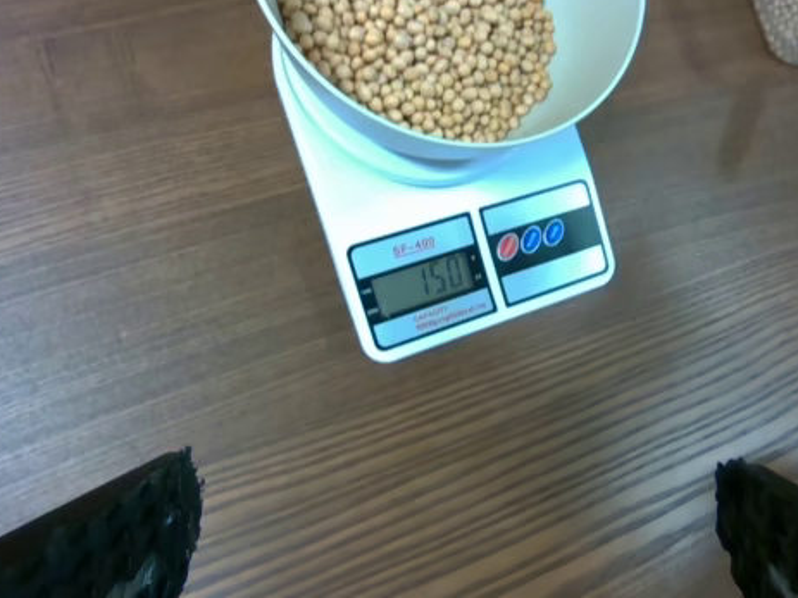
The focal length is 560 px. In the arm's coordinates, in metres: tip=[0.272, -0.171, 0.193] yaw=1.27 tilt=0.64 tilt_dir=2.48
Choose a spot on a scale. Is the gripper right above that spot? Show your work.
Scale: pixel (317, 135)
Going straight down, the gripper lands at: (369, 404)
Error right in the picture ≈ -0.032 m
Error up in the picture ≈ 0.133 m
Picture right, in the arm's axes = (cos(yaw), sin(yaw)) = (cos(1.27), sin(1.27)) = (0.296, 0.955)
Picture up, in the arm's axes = (-sin(yaw), cos(yaw)) = (-0.955, 0.296)
Move = error right · picture right + error up · picture up = -0.032 · (0.296, 0.955) + 0.133 · (-0.955, 0.296) = (-0.136, 0.009) m
Target = tip + move = (0.272, -0.171) + (-0.136, 0.009) = (0.136, -0.162) m
Distance to move = √((-0.136)² + 0.009²) = 0.136 m
Lined up (within 0.02 m)? 0.136 ≥ 0.02, so no
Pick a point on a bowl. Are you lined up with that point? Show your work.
Bowl: pixel (600, 81)
Going straight down, the gripper lands at: (369, 404)
Error right in the picture ≈ 0.086 m
Error up in the picture ≈ 0.144 m
Picture right, in the arm's axes = (cos(yaw), sin(yaw)) = (cos(1.27), sin(1.27)) = (0.296, 0.955)
Picture up, in the arm's axes = (-sin(yaw), cos(yaw)) = (-0.955, 0.296)
Move = error right · picture right + error up · picture up = 0.086 · (0.296, 0.955) + 0.144 · (-0.955, 0.296) = (-0.112, 0.125) m
Target = tip + move = (0.272, -0.171) + (-0.112, 0.125) = (0.160, -0.046) m
Distance to move = √((-0.112)² + 0.125²) = 0.168 m
Lined up (within 0.02 m)? 0.168 ≥ 0.02, so no
